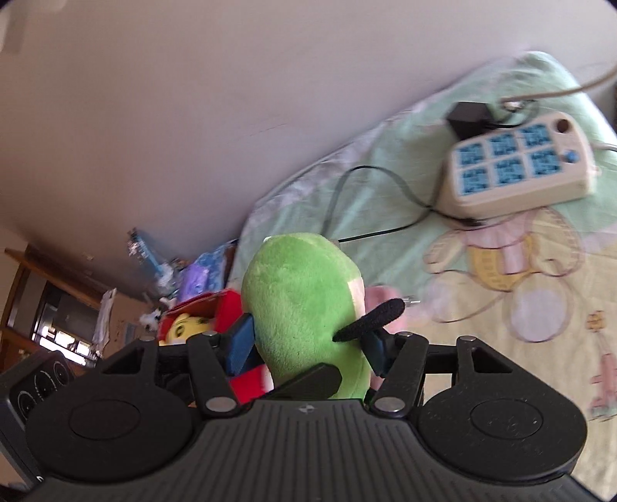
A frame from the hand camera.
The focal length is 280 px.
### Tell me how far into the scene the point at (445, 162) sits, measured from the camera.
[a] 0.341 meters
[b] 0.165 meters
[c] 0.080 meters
[a]

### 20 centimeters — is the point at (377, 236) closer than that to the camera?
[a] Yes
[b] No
[b]

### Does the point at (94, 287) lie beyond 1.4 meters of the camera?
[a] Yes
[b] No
[a]

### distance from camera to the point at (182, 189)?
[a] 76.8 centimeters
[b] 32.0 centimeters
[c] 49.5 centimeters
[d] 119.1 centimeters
[a]

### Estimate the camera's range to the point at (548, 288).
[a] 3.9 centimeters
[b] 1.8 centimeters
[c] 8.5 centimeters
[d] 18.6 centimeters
[d]

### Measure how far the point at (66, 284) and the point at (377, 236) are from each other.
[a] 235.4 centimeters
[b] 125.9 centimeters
[a]

